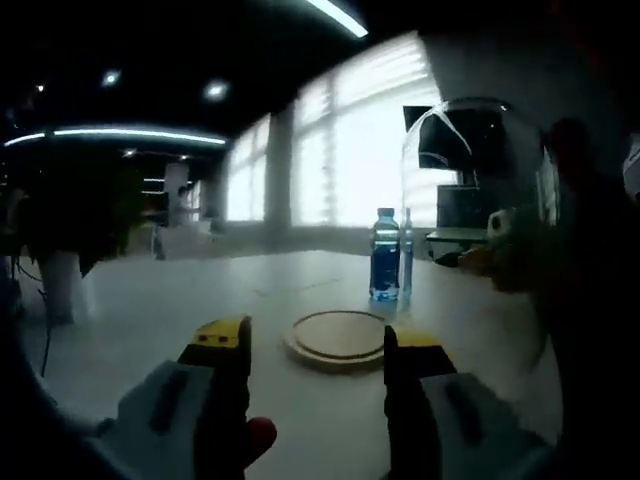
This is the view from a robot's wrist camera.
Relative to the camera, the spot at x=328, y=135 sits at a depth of 207.7 cm.
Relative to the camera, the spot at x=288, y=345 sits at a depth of 26.8 cm.
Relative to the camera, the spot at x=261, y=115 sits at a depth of 305.3 cm.
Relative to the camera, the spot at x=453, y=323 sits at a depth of 30.1 cm.
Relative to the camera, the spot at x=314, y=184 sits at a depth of 222.9 cm.
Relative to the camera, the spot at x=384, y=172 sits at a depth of 166.0 cm.
